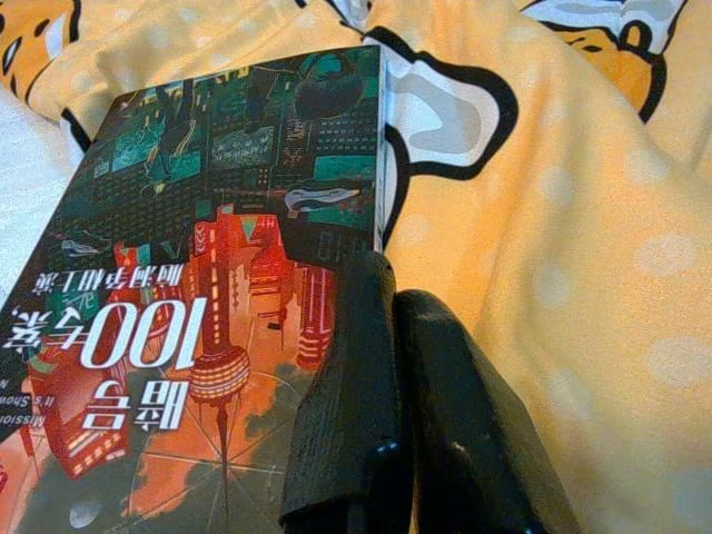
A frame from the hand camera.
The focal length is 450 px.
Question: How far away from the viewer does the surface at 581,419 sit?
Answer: 9.9 centimeters

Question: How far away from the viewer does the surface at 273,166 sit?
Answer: 16.8 centimeters

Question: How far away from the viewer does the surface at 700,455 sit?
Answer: 9.1 centimeters

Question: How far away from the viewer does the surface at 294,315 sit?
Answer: 13.2 centimeters

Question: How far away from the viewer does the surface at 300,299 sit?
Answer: 13.5 centimeters

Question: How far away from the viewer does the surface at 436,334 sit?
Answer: 7.5 centimeters

